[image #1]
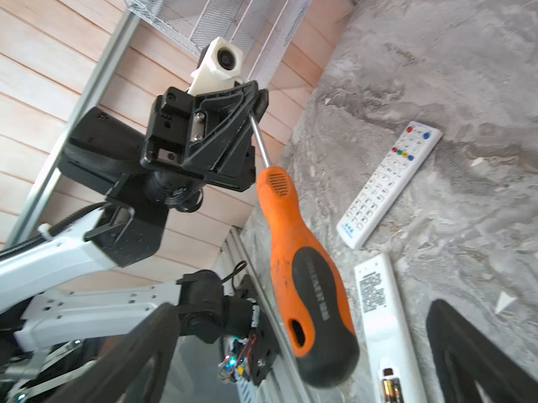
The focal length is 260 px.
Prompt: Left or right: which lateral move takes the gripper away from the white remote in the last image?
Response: left

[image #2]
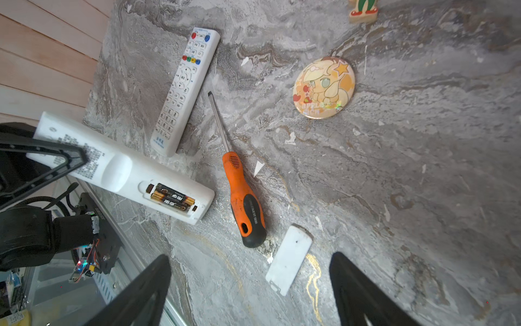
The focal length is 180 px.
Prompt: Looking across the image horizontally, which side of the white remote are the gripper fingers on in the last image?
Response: right

